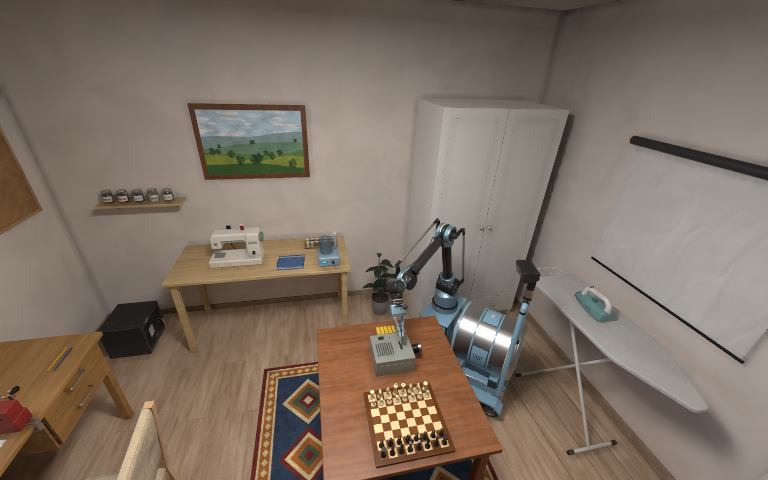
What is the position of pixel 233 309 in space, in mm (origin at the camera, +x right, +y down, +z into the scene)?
(-1518, 701, 3308)

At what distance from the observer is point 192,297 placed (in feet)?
10.479

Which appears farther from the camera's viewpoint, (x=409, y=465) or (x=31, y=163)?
(x=31, y=163)

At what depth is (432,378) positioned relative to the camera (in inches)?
70.68

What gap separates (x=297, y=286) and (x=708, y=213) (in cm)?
316.0

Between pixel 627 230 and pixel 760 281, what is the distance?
28.39 inches

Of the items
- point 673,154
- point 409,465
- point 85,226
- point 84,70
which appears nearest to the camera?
point 409,465

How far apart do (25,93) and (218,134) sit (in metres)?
1.185

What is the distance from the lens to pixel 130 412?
7.487 feet

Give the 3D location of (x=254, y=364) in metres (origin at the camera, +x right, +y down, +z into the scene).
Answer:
(-1.079, 1.037, 2.733)

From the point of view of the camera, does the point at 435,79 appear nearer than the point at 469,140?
No

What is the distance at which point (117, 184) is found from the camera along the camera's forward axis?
2580 mm

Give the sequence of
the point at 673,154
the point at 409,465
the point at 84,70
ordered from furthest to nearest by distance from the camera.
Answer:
the point at 84,70
the point at 673,154
the point at 409,465

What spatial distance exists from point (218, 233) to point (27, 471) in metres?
1.785

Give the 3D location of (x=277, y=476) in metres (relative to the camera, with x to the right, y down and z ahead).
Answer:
(-0.652, 1.449, 2.009)

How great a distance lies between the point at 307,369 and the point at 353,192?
5.179 ft

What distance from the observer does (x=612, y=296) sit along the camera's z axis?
7.844 feet

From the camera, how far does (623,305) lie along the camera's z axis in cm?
230.9

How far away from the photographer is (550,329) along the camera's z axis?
120.58 inches

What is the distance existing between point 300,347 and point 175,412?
0.980 metres

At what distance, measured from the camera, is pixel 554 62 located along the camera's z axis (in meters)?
2.796

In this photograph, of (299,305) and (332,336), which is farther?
(299,305)

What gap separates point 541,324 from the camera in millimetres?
3183
